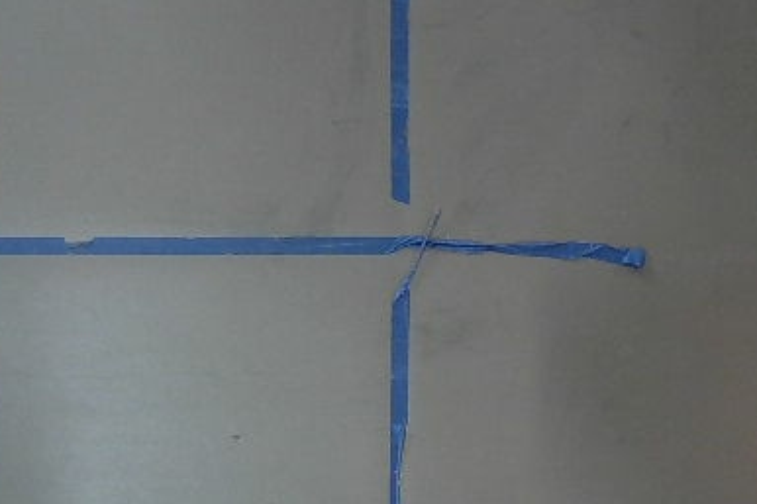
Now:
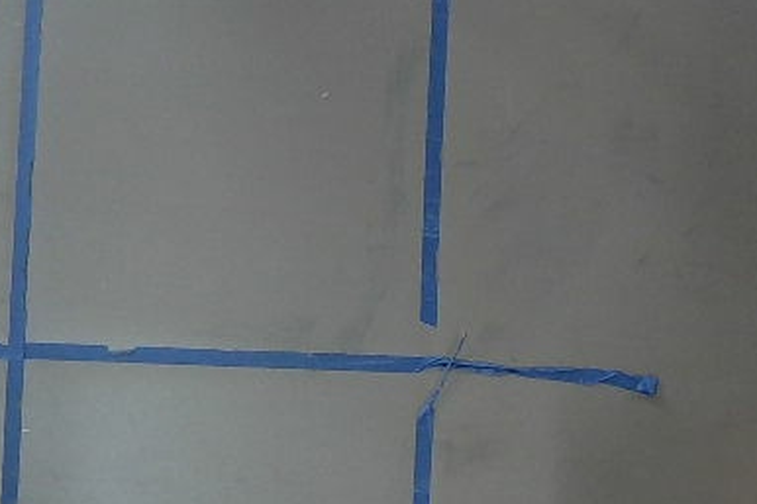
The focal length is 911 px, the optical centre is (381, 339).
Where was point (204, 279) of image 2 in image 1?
[162, 163]
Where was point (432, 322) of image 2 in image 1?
[404, 199]
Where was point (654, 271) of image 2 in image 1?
[639, 135]
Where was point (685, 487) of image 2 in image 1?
[675, 363]
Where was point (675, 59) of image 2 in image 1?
out of view
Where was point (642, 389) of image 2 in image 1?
[628, 262]
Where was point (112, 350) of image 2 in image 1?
[69, 241]
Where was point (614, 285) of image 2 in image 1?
[597, 152]
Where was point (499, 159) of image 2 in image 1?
[470, 19]
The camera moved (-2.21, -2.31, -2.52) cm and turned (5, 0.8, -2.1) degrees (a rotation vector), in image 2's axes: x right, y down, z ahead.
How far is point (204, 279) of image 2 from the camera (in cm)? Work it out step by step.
Match in image 1: (162, 163)
Lens distortion: small
With the camera's turn undone = (162, 163) rotated by (-5, -0.8, 2.1) degrees = (157, 236)
Disparity in x = 157 - 204 = -47 px
Pixels from centre = 157 - 381 = -224 px
Depth = (focal length * move right - pixels from centre * move ahead) / disparity = (911 * (-2.21) - (-224) * (-2.52)) / (-47) = (-2013.31 - 564.48) / (-47) = -2577.79 / (-47) = 54.8 cm
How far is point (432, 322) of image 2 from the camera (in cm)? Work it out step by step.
Match in image 1: (404, 199)
Lens distortion: small
With the camera's turn undone = (404, 199) rotated by (-5, -0.8, 2.1) degrees = (395, 280)
Disparity in y = 280 - 322 = -42 px
Pixels from centre = 280 - 339 = -59 px
Depth = (focal length * move down - pixels from centre * move ahead) / disparity = (911 * (-2.31) - (-59) * (-2.52)) / (-42) = (-2104.41 - 148.68) / (-42) = -2253.09 / (-42) = 53.6 cm
